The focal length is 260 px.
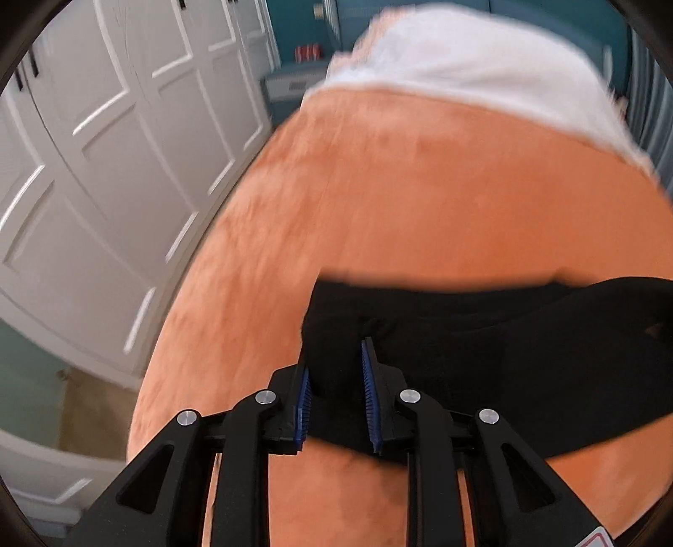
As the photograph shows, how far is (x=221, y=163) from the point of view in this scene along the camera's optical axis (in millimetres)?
1136

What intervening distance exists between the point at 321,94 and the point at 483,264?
81.3cm

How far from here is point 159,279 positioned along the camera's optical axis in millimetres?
879

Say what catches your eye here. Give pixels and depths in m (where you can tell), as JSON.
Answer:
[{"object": "white pillow", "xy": [454, 63]}, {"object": "orange blanket", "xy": [379, 202], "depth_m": 0.409}, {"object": "pants", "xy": [484, 362], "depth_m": 0.182}]

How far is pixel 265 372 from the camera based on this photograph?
28.2 cm

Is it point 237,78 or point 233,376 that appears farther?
point 237,78

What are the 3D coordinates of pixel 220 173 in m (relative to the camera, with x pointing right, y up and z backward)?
(-0.602, 0.553, -1.144)

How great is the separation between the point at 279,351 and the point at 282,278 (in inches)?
4.04

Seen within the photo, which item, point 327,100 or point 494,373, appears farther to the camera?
point 327,100

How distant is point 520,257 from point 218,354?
1.477ft

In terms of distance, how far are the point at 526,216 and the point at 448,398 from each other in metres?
0.378

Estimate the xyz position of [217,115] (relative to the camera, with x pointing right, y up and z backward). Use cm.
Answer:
(-60.4, 83.3, -100.2)

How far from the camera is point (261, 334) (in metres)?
0.309

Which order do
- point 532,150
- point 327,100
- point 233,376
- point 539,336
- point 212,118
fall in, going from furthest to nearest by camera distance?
point 212,118
point 327,100
point 532,150
point 233,376
point 539,336

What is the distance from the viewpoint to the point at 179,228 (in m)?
0.954

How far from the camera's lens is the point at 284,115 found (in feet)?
4.696

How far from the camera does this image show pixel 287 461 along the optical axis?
0.226 metres

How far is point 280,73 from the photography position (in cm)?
122.6
